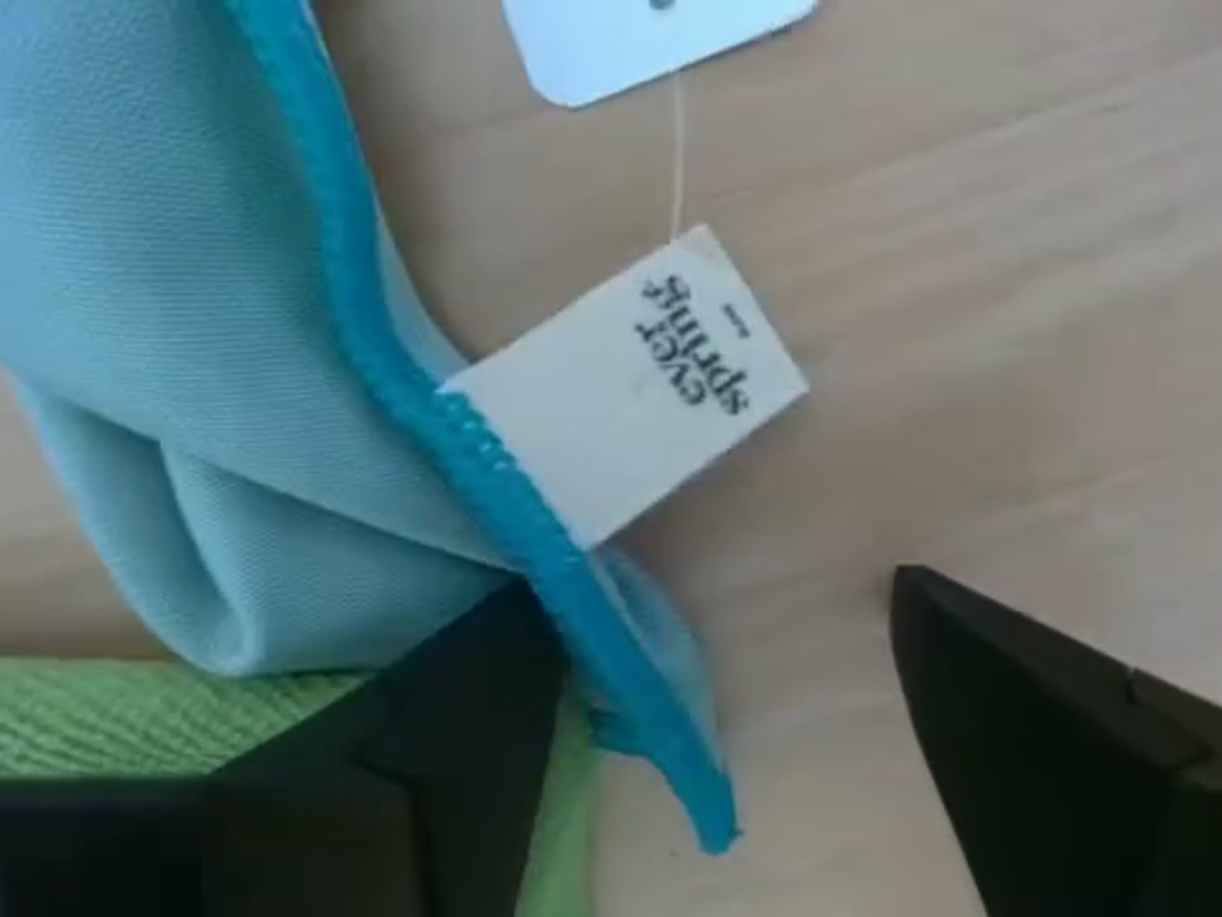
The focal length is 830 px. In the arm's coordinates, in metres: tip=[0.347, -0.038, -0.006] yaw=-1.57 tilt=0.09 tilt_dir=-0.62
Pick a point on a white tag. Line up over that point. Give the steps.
White tag: pixel (630, 383)
Where the gripper would land: (729, 601)
Error right in the image: about -0.014 m
Error up in the image: about 0.032 m
Image right, in the arm's axes = (cos(yaw), sin(yaw)) = (cos(-1.57), sin(-1.57)) = (0.001, -1.000)
Image up, in the arm's axes = (-sin(yaw), cos(yaw)) = (1.000, 0.001)
Move = error right * image right + error up * image up = -0.014 * (0.001, -1.000) + 0.032 * (1.000, 0.001) = (0.032, 0.014) m
New position = tip + move = (0.347, -0.038) + (0.032, 0.014) = (0.379, -0.024) m
Length of the move = sqrt(0.032^2 + 0.014^2) = 0.035 m
Already lined up (within 0.02 m)? 0.035 >= 0.02, so no
